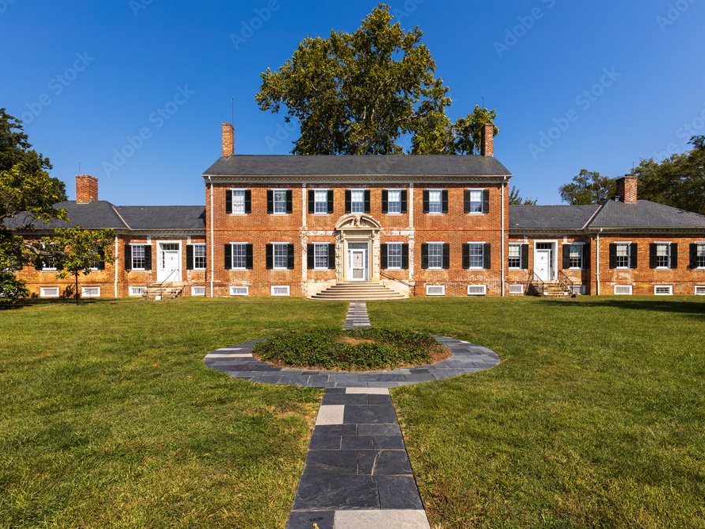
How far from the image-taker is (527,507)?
239cm

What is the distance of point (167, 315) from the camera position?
13.6 m

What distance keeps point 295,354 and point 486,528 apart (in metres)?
4.54

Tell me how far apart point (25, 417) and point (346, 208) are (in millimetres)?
19809

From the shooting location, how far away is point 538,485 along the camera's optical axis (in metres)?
2.62

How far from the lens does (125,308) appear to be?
16.3 metres

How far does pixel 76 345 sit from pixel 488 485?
8.83 metres

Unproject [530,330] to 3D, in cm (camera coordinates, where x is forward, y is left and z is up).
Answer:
(958, -483, -178)

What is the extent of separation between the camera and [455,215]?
2285 centimetres

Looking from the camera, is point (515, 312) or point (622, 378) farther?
point (515, 312)

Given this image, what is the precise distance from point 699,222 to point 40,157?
172 feet

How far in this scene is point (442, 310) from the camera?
48.7ft

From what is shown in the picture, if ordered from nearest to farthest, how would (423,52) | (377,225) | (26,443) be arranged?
(26,443) < (377,225) < (423,52)

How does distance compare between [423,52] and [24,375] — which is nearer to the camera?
[24,375]

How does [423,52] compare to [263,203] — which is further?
[423,52]

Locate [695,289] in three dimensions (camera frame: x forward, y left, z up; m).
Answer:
(23.19, -22.57, -1.61)

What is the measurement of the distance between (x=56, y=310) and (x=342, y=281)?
14191 mm

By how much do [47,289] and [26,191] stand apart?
906cm

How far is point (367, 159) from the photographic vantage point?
24.7 m

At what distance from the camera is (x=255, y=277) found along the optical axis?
75.2 feet

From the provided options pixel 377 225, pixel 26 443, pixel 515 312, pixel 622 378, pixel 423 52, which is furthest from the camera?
pixel 423 52

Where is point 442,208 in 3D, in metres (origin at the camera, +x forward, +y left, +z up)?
(22.80, -5.76, 3.58)

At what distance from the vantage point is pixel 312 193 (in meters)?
22.7
